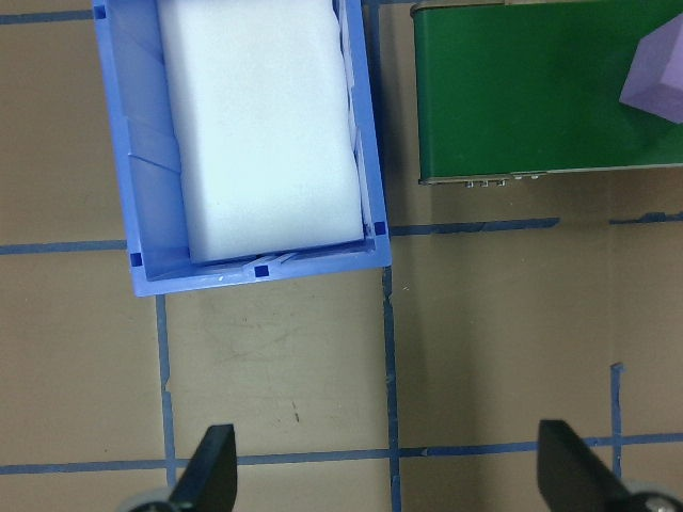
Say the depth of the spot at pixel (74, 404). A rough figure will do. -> 53cm
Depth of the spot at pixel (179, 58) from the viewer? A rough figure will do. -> 47cm
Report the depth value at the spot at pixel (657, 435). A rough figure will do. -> 52cm
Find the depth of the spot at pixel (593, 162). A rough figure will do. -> 44cm
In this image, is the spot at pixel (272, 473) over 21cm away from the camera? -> yes
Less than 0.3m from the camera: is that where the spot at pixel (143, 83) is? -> no
